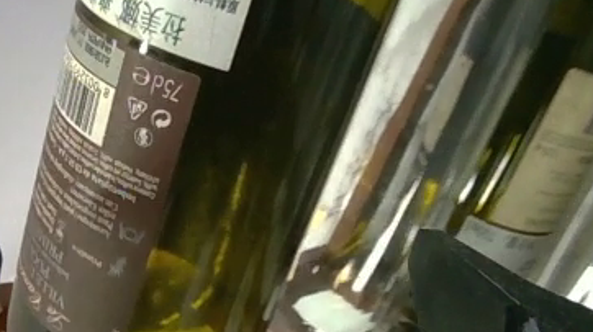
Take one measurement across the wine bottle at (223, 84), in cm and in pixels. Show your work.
Actual span ≈ 6.5 cm
Endpoints: (70, 35), (342, 123)
Span in the image = √((342 − 70)² + (123 − 35)²) = 286 px
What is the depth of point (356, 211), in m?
0.410
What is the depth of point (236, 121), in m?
0.150
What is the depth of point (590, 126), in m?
0.307
